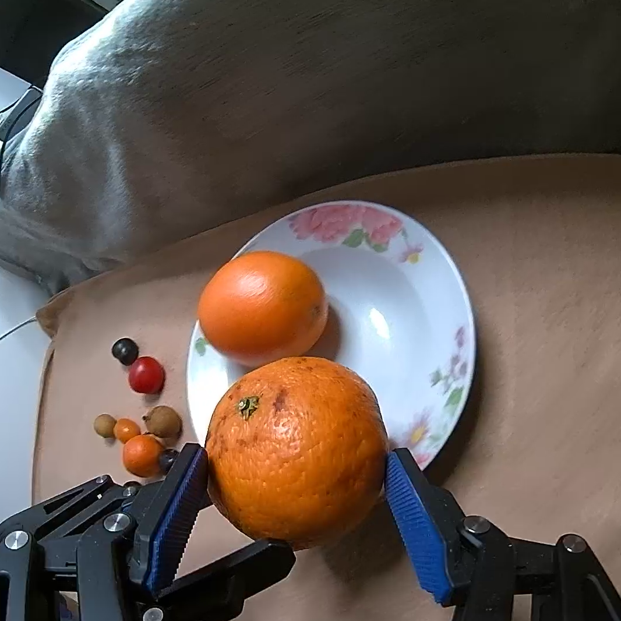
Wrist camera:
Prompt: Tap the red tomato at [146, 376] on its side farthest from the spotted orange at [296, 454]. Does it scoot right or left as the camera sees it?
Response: right

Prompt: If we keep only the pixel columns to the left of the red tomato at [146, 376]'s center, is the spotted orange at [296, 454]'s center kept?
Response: no

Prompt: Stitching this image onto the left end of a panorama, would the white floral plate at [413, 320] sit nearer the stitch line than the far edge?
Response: yes

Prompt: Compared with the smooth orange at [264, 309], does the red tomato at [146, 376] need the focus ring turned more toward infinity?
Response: yes

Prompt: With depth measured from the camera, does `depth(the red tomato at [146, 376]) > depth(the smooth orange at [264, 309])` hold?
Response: yes

